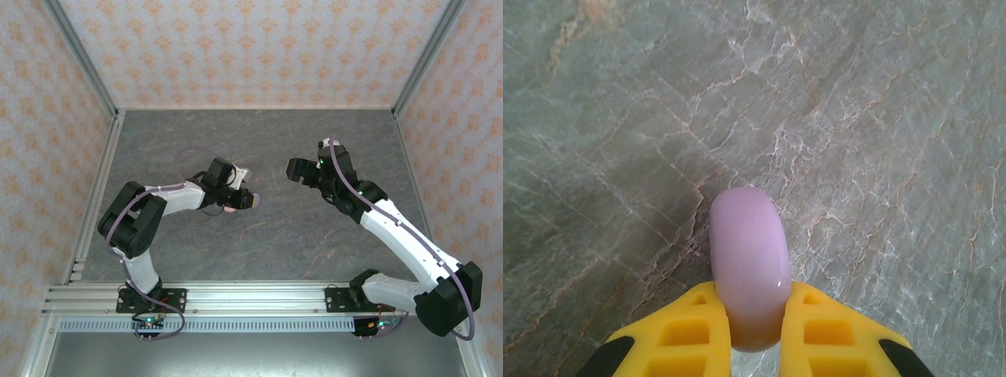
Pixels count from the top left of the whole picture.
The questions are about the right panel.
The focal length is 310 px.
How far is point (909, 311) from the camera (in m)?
0.186
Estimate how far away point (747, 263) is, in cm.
7.5
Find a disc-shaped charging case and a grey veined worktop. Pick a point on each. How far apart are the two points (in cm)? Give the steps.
Disc-shaped charging case: at (748, 251), depth ~ 7.6 cm
Grey veined worktop: at (880, 118), depth ~ 18.2 cm
Difference across the image ~ 9.6 cm
Depth difference = 18.2 - 7.6 = 10.6 cm
Distance = sqrt(difference across the image**2 + depth difference**2) = sqrt(9.6**2 + 10.6**2) = 14.3 cm
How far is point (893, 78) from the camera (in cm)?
19.3
